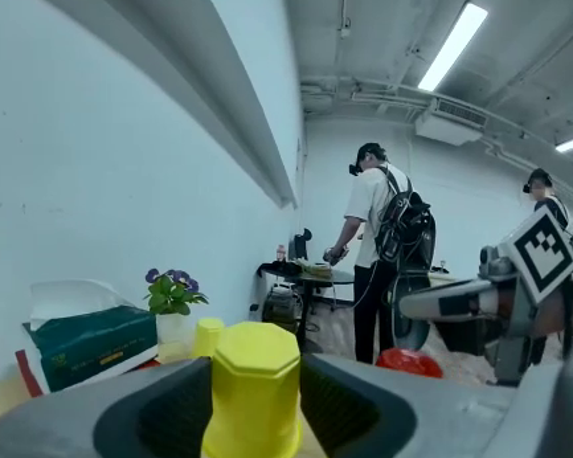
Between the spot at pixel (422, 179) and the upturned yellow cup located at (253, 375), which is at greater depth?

The spot at pixel (422, 179).

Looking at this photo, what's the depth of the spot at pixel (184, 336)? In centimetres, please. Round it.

34cm.

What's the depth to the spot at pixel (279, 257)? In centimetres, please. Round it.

166cm.

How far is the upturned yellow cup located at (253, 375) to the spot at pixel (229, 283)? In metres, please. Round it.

0.96m.

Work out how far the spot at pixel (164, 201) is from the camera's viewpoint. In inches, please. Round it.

19in.

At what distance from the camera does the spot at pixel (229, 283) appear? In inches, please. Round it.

39in.

